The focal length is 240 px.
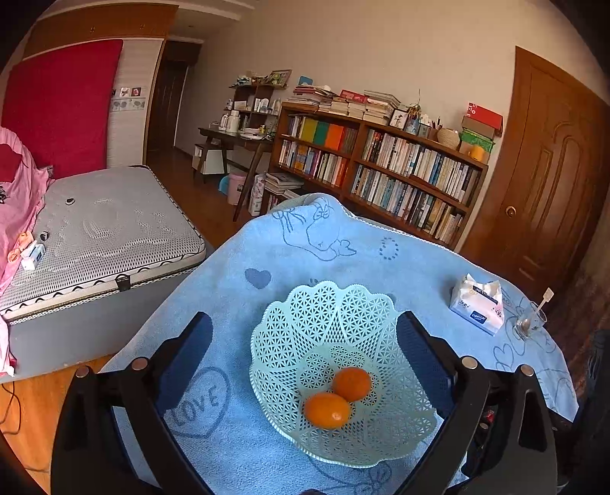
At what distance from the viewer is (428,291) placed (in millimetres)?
419

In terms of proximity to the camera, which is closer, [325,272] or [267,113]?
[325,272]

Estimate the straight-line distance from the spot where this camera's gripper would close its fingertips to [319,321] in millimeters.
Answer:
159

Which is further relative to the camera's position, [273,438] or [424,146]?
[424,146]

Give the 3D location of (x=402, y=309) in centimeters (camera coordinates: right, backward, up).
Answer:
(16.7, -35.8, -10.0)

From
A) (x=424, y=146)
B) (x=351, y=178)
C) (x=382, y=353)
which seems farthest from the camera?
(x=351, y=178)

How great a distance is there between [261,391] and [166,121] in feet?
19.281

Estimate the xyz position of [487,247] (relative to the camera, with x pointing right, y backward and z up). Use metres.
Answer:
(1.172, -1.149, 0.013)

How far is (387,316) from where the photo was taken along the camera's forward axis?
285 millimetres

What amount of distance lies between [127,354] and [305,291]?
8.09 inches

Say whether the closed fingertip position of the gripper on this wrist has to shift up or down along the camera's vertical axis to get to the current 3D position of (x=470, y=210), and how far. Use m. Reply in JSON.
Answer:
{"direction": "up", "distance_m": 0.248}

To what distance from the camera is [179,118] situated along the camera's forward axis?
4.203 metres

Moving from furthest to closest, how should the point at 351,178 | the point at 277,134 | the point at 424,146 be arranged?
the point at 277,134 > the point at 351,178 > the point at 424,146

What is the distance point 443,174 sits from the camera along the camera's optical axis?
3.699 feet

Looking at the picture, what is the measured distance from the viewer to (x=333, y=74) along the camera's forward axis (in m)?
1.553

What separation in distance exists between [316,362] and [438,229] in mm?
1267

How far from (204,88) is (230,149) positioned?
177.2 cm

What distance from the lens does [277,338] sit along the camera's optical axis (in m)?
0.234

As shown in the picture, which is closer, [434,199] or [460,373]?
[460,373]

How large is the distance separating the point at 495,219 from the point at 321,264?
136.6 cm

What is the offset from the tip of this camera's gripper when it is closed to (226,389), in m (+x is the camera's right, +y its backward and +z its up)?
(-0.067, -0.043, -0.090)

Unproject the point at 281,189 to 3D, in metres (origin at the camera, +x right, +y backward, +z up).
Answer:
(-0.176, -1.953, 0.514)

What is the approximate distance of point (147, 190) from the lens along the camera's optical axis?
133.7 cm

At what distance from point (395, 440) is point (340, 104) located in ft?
5.676

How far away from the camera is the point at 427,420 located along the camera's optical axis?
0.160 m

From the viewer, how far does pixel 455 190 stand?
1.097m

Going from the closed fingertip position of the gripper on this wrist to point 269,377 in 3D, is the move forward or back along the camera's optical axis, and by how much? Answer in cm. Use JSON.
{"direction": "forward", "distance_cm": 6.4}
